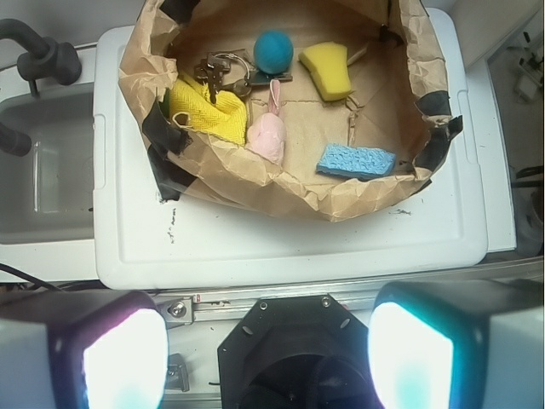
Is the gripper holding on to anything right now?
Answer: No, the gripper looks open and empty.
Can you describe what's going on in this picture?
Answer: An open paper bag with a rolled rim and patches of black tape sits on a white plastic surface, holding a few small items such as a blue ball, keys, a yellow cloth and sponges. A gray sink with a dark faucet is on the left. Parts of a robot gripper with brightly glowing ends show along the bottom.
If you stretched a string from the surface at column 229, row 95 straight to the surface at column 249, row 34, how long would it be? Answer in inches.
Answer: 3.6 inches or so.
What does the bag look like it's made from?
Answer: Brown paper
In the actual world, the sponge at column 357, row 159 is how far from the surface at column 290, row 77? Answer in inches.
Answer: Just about 4.8 inches.
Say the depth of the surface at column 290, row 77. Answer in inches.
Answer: Roughly 12.3 inches from the viewpoint.
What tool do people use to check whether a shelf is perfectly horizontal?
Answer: A spirit level
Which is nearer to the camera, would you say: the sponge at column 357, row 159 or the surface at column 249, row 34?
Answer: The sponge at column 357, row 159.
